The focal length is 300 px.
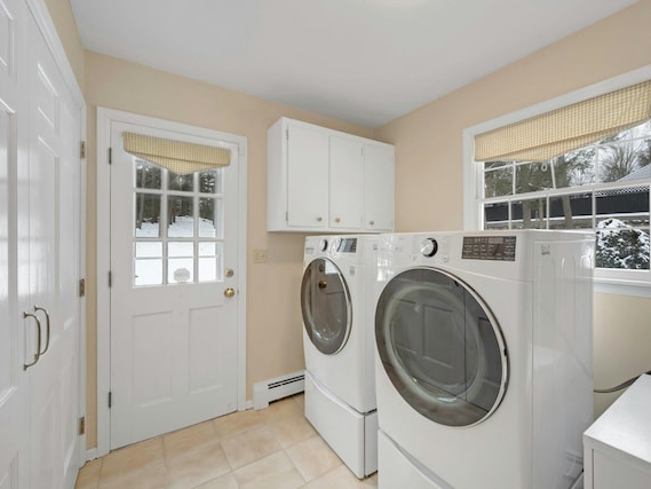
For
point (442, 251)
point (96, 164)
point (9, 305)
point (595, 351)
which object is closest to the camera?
point (9, 305)

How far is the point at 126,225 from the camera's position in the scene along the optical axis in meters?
1.92

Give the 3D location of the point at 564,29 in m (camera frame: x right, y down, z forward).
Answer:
(1.28, -1.15, 1.55)

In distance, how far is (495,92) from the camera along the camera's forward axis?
196 centimetres

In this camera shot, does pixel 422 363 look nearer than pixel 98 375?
Yes

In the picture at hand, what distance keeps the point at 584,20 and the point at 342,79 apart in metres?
1.35

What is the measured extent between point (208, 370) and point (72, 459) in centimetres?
77

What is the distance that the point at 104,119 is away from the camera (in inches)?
73.0

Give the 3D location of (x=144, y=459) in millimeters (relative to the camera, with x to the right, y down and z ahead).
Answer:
(-1049, 1255, 1796)

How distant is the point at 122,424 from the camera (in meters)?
1.91

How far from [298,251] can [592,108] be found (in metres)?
2.08

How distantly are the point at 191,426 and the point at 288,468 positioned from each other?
0.81 m

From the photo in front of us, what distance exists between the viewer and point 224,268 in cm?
223

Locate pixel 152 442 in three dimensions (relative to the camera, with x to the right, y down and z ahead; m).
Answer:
(-1.09, 1.25, 1.95)

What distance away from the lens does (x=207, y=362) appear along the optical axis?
2172 mm

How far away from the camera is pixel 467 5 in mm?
1428

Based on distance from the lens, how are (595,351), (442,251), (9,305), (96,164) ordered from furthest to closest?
(96,164) > (595,351) > (442,251) > (9,305)

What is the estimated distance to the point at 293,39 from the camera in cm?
171

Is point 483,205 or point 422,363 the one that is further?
point 483,205

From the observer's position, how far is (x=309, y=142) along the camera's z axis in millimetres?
2286

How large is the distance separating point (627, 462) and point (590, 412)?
0.68 meters

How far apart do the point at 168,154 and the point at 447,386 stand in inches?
82.2
